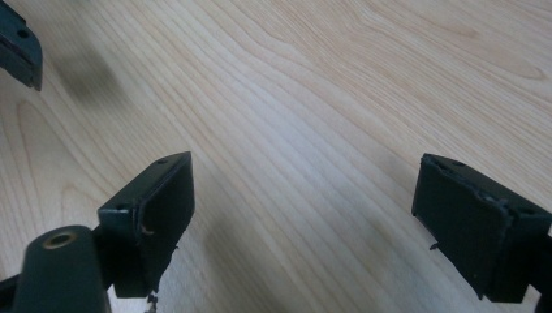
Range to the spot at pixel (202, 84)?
14.8 centimetres

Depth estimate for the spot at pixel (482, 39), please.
16.9 centimetres

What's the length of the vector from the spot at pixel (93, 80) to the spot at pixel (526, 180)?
21.6 centimetres

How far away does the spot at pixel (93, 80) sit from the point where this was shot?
14.8 centimetres

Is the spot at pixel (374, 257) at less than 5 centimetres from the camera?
No

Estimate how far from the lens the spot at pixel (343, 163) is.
12.9 centimetres

